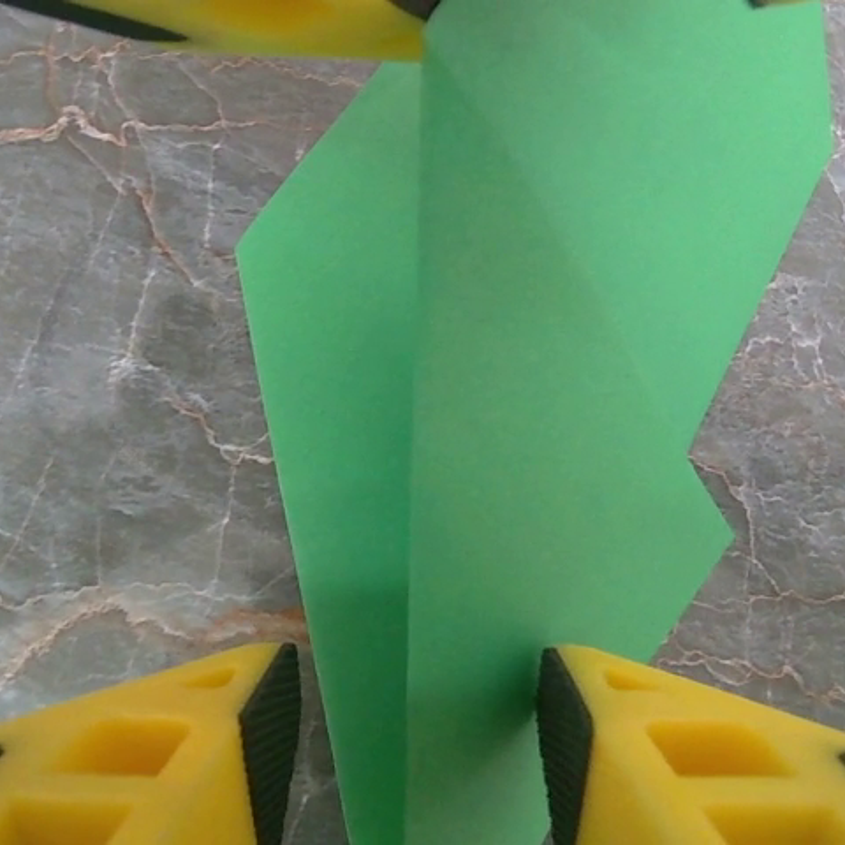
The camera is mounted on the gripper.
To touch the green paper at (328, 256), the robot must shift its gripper 18 mm left, 42 mm up and 64 mm forward.
